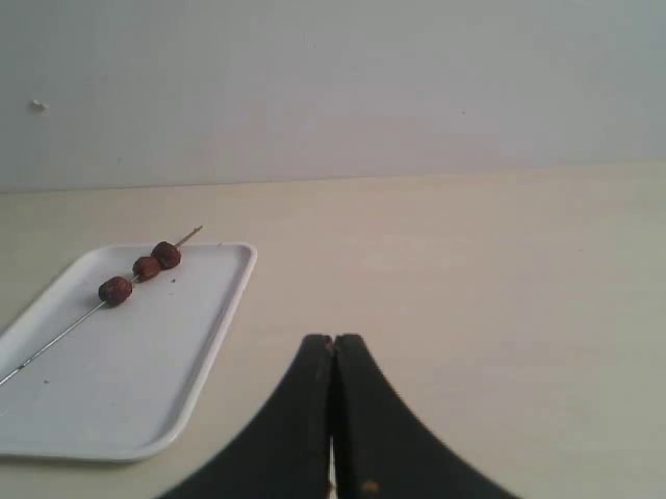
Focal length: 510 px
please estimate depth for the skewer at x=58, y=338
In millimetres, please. That's 438 millimetres.
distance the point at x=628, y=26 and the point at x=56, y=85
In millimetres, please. 684 millimetres or so.
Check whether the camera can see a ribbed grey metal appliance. no
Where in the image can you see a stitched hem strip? No stitched hem strip in view, so I can't say.
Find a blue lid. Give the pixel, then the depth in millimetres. This photo doesn't show any blue lid.
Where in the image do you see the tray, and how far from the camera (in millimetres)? x=136, y=364, 404 millimetres
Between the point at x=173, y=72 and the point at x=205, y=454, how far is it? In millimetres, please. It's about 476 millimetres.
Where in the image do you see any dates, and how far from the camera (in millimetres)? x=141, y=271, 500 millimetres
